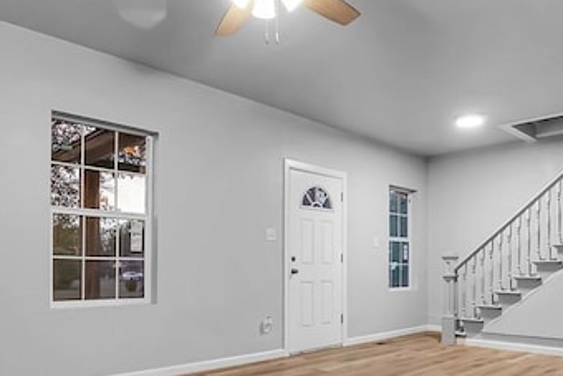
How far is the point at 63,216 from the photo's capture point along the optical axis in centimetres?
387

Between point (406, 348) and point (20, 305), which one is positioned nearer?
point (20, 305)

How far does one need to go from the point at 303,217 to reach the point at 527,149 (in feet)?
11.5

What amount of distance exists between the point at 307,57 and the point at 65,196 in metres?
2.29

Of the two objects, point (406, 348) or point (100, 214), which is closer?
point (100, 214)

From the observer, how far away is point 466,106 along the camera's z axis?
17.6 feet

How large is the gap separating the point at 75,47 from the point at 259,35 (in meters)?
1.48

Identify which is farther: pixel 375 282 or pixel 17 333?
pixel 375 282

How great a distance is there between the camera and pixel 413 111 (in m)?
5.56

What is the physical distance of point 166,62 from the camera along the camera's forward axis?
14.1 ft

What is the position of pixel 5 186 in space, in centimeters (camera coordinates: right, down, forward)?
(-198, 0, 351)

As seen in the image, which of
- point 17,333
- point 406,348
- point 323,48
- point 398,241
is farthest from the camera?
point 398,241

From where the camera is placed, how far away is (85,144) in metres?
4.10

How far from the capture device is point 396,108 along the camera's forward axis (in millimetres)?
5449

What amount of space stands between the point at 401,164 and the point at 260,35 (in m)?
4.09

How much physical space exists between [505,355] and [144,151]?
14.6 ft

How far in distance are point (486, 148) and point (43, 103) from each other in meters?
5.90

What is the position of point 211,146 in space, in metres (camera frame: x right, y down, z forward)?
(-0.69, -0.38, 4.78)

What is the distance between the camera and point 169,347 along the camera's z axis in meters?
4.16

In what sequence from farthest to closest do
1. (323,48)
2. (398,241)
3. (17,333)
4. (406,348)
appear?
(398,241), (406,348), (323,48), (17,333)

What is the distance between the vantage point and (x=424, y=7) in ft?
11.1

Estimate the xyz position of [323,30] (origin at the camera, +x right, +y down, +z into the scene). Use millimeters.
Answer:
(314, -1135, 3711)

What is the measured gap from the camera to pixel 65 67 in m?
3.92
